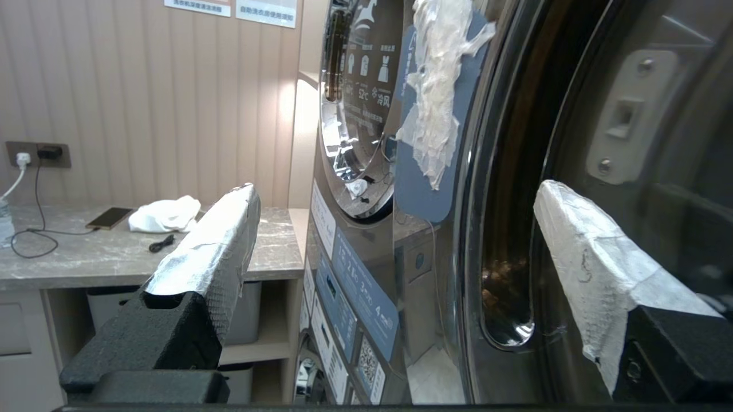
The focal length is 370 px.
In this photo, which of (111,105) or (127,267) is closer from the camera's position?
(127,267)

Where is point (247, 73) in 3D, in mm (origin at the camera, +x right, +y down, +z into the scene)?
(-451, -501, 1411)

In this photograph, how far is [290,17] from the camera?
138.2 centimetres

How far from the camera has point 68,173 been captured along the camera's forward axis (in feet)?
4.43

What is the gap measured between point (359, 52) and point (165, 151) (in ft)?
3.54

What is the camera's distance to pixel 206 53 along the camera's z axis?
4.400 ft

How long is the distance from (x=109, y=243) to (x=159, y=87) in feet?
1.87

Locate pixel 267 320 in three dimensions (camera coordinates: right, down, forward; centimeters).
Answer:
(-42.2, 49.1, 159.4)

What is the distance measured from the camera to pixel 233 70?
1.39 meters

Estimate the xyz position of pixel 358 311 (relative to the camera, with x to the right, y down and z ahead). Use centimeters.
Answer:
(-1.5, 18.5, 65.3)

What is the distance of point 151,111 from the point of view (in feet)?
4.44

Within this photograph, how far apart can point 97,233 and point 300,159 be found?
2.545 ft

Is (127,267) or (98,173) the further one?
(98,173)

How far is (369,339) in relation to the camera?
2.010ft

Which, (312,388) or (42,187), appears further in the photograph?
(42,187)

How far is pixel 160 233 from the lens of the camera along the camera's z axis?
1305mm

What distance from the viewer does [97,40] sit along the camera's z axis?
48.43 inches

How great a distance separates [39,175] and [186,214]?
52.5 centimetres

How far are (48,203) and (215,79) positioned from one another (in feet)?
2.50

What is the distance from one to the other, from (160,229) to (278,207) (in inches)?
19.73

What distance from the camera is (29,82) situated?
3.992 ft
